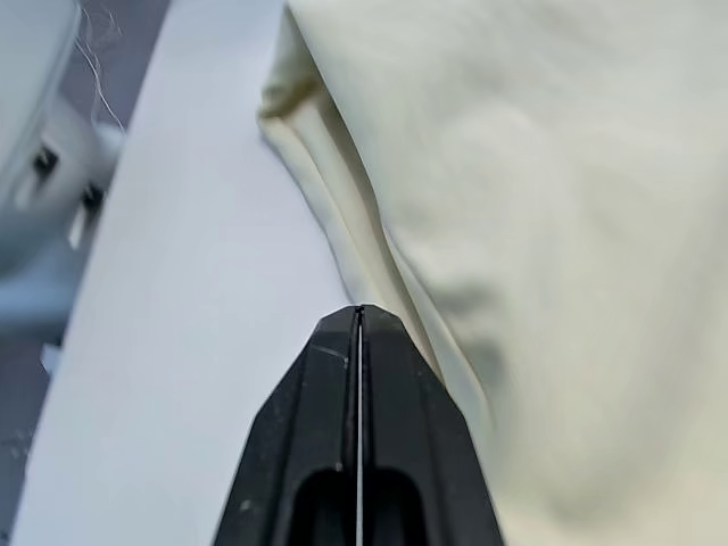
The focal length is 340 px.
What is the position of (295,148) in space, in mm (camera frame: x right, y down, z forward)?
(-26, -55, 132)

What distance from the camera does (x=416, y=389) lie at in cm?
6.4

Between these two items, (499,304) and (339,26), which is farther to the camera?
(339,26)

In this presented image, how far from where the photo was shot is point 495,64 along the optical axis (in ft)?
0.41

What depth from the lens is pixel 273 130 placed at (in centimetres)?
13.7

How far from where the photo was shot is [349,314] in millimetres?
92

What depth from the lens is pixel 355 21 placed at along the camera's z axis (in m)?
0.13

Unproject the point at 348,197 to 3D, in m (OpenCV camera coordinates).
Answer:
(-0.005, -0.034, 0.122)

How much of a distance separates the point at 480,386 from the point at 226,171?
0.12 metres

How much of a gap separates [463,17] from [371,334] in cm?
12.7

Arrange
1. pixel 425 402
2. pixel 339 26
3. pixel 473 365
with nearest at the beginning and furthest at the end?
1. pixel 425 402
2. pixel 473 365
3. pixel 339 26

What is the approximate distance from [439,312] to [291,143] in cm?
8.7

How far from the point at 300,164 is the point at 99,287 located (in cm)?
8.6

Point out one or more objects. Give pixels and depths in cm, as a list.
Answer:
- hem (340, 215): 12.0 cm

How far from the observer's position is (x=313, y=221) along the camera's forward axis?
126 millimetres

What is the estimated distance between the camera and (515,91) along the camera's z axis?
122 mm

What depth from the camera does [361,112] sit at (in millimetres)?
118

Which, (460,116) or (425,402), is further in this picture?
(460,116)
